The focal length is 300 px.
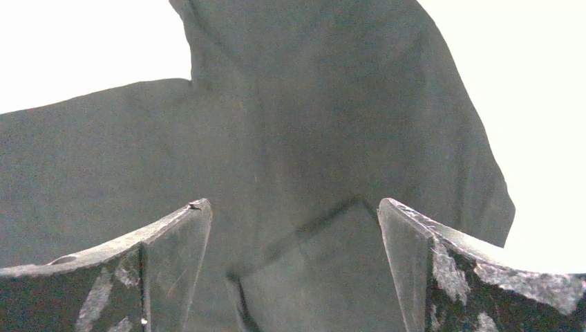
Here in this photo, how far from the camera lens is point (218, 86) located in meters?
0.303

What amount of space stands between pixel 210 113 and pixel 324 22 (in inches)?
5.63

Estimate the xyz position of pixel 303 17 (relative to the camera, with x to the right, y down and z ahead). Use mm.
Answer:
(7, -145, 284)

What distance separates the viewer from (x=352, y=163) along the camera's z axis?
0.281 meters

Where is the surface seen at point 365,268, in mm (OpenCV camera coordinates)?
(66, 94, 283)

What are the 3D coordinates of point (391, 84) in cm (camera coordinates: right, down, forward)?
(8.7, -7.7, 27.2)

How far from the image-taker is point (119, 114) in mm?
327

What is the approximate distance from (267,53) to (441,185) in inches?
8.11

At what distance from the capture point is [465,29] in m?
0.258

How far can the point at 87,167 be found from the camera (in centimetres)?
33.9

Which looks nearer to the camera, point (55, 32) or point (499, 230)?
point (499, 230)

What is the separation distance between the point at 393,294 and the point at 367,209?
8.3 cm

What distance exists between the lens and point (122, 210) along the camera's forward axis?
33.2 cm

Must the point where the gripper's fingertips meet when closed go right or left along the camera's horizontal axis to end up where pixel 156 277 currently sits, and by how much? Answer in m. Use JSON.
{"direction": "left", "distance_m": 0.043}

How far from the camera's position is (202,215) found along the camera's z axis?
13.7 centimetres

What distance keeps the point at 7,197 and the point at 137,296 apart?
1.372 feet

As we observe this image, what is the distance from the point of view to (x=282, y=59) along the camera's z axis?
0.950 feet

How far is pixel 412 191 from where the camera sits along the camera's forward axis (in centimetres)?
27.2

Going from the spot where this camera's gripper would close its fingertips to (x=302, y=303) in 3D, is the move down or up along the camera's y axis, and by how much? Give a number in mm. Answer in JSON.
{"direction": "down", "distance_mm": 116}

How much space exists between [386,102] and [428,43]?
0.062m

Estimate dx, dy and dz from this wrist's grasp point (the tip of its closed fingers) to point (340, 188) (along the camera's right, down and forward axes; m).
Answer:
(0.043, 0.000, 0.135)

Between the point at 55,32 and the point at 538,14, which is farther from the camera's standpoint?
the point at 55,32

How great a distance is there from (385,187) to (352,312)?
0.125m

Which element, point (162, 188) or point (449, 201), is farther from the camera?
point (162, 188)

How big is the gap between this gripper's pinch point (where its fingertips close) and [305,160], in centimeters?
14.3
